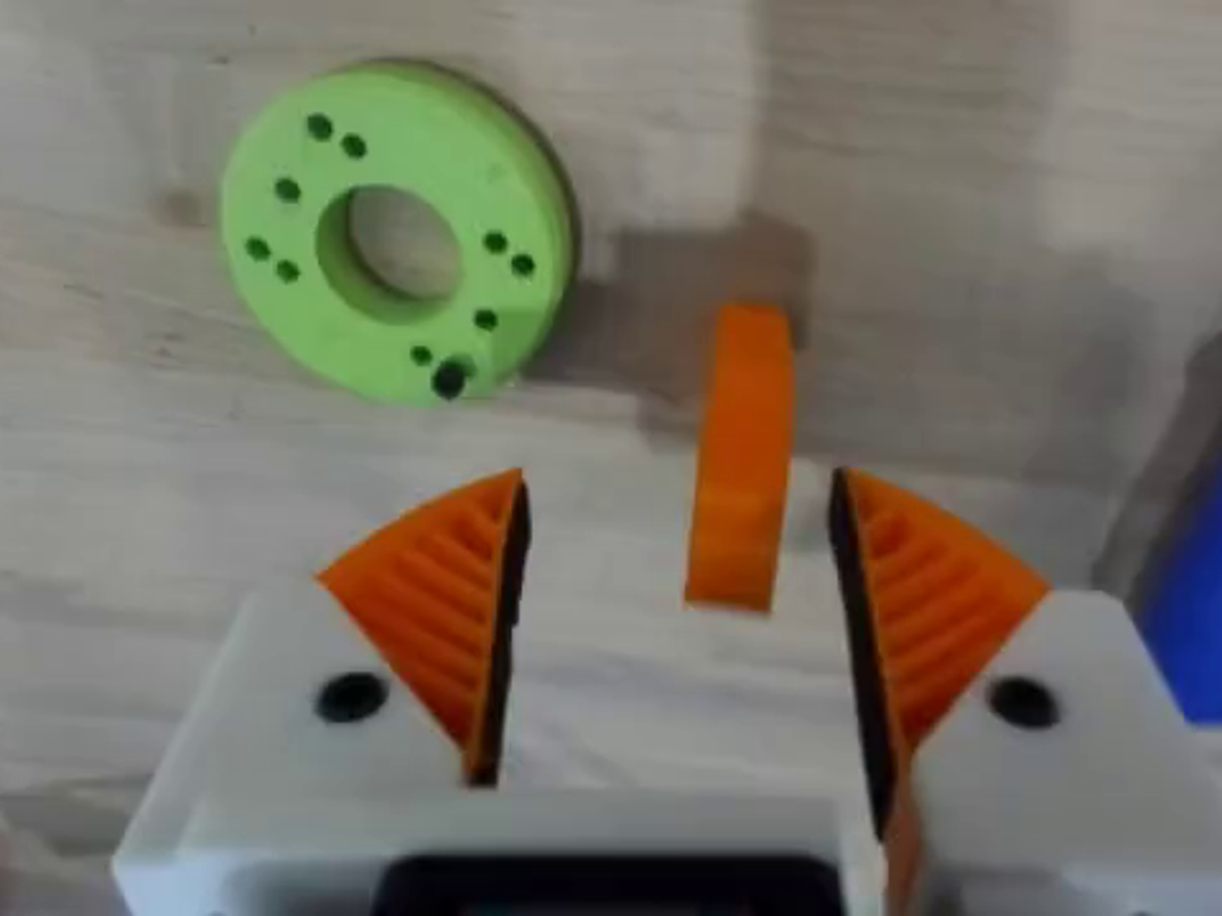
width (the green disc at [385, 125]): 85 millimetres
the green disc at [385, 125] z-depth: 220 millimetres
